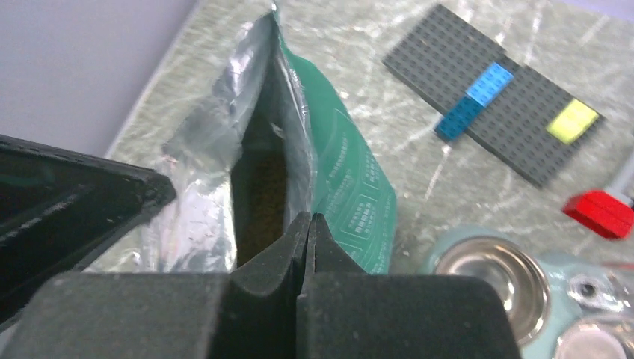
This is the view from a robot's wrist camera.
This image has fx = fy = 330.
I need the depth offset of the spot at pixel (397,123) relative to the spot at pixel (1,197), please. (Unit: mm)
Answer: about 391 millimetres
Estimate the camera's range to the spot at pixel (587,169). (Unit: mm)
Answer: about 441 millimetres
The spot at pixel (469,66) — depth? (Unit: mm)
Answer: about 474 millimetres
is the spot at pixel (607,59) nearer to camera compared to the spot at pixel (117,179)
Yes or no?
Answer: no
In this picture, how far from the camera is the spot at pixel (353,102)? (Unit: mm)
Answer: about 512 millimetres
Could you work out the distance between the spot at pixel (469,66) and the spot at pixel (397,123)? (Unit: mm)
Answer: about 131 millimetres
